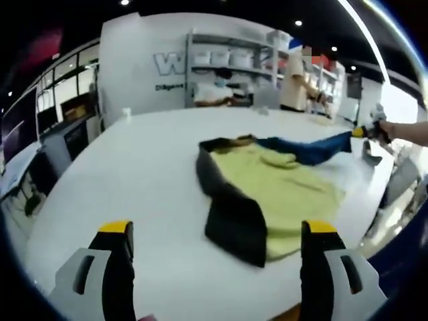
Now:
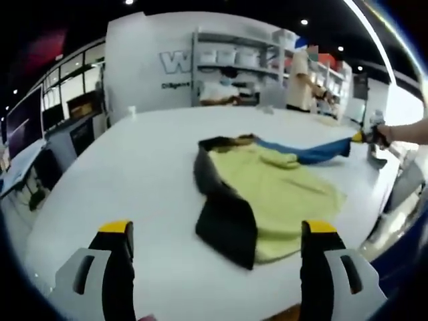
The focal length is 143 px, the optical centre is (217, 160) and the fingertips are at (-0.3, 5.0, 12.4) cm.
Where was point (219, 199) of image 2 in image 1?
[225, 200]
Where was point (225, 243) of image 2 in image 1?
[235, 243]
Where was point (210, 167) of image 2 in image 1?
[213, 168]
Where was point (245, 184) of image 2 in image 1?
[248, 185]
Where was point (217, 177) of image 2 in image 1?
[221, 178]
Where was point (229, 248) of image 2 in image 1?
[239, 248]
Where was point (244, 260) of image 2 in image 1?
[254, 258]
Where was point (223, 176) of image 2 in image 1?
[227, 176]
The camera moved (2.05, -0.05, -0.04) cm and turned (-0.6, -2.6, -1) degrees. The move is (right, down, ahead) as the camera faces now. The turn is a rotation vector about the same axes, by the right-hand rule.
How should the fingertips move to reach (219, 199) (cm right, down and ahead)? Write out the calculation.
In image 1: (225, 200)
Lens distortion: small
With the camera's turn undone = (225, 200) rotated by (0.6, 2.6, 1) degrees = (231, 199)
Disparity in x = 231 − 219 = 12 px
Pixels from centre = 231 − 217 = 14 px
Depth = (focal length × move right − pixels from centre × move ahead) ÷ disparity = (143 × 2.05 − 14 × (-0.04)) ÷ 12 = (293.15 − (-0.56)) ÷ 12 = 293.71 ÷ 12 = 24.5 cm
Right of the camera = (x − centre x) × depth ÷ focal length = (219 − 217) × 24.5 ÷ 143 = 0.3 cm
Down from the camera = (y − centre y) × depth ÷ focal length = (199 − 160) × 24.5 ÷ 143 = 6.7 cm
From the fingertips = (right, down, depth) − fingertips = (0.3, 6.7, 24.5) − (-0.3, 5.0, 12.4) = (0.6, 1.7, 12.1) cm
Between the fingers? no
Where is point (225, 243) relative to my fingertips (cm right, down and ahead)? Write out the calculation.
In image 1: (235, 243)
Lens distortion: too large to triangulate
Estimated depth ≈ 17.8 cm
Right of the camera ≈ 1.2 cm
Down from the camera ≈ 11.7 cm
From the fingertips = (right, down, depth) − fingertips = (1.2, 11.7, 17.8) − (-0.3, 5.0, 12.4) = (1.5, 6.7, 5.4) cm
Between the fingers? no
